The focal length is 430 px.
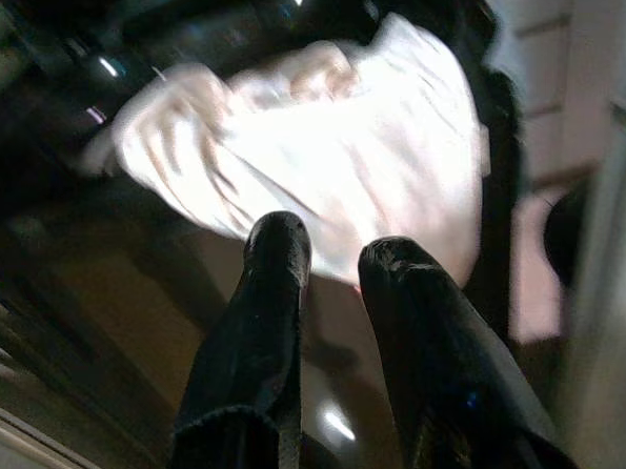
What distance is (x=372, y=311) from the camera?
0.093m

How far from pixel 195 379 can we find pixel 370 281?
0.046m

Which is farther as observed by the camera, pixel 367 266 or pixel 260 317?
pixel 367 266

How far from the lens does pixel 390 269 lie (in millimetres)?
85

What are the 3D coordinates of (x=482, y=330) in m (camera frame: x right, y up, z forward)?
(0.026, -0.015, 0.067)

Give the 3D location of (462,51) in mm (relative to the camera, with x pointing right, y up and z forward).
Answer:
(110, 135, 311)

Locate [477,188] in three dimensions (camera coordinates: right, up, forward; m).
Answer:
(0.128, 0.036, 0.332)

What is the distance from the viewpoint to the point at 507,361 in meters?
0.064

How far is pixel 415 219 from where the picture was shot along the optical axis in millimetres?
321

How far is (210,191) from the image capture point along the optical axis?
0.981 ft

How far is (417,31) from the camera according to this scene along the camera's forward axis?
31.0 centimetres

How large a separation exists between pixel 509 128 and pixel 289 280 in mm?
315

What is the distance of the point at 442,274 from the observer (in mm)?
79

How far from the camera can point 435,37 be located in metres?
0.310

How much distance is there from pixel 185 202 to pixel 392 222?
151 mm

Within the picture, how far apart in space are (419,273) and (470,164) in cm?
26.5

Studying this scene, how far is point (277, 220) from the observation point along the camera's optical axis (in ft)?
0.329
